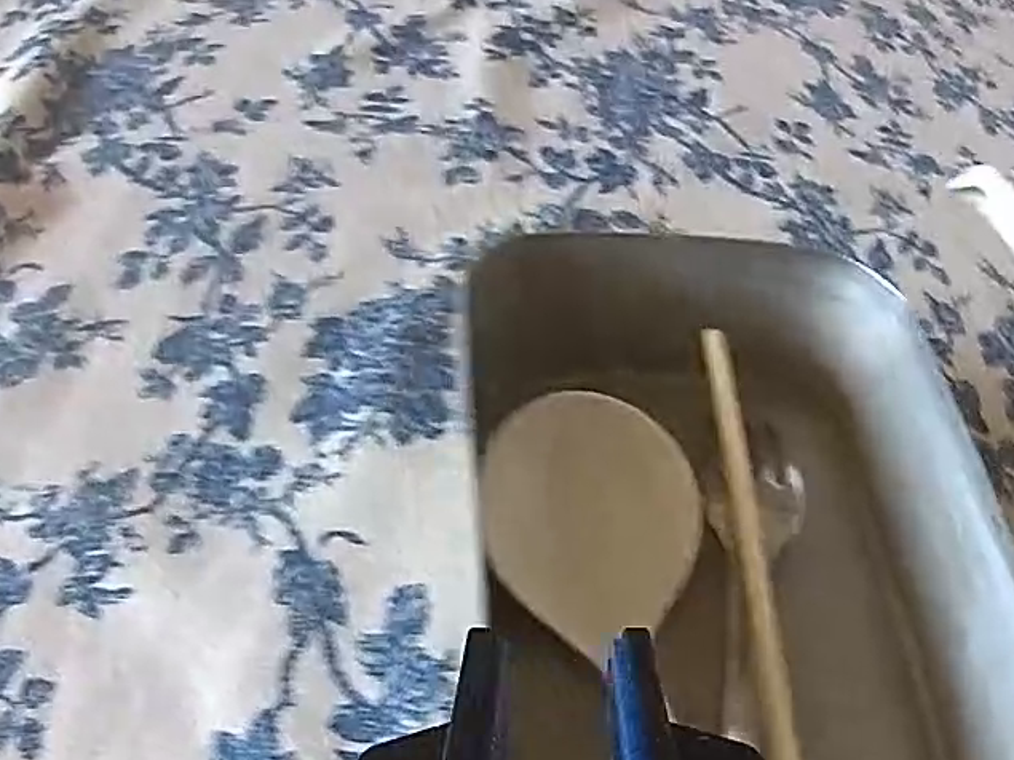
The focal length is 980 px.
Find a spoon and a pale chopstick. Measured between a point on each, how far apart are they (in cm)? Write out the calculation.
Spoon: pixel (593, 508), depth ≈ 23.7 cm
Pale chopstick: pixel (770, 672), depth ≈ 22.4 cm
Offset across the image ≈ 5.7 cm
Depth offset = 23.7 - 22.4 = 1.3 cm
Straight-line distance = √(offset across the image² + depth offset²) = √(5.7² + 1.3²) = 5.8 cm
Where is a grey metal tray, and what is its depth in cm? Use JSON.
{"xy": [947, 752], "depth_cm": 22.3}
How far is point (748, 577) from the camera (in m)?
0.24
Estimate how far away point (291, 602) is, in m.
0.23
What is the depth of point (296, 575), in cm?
23.7
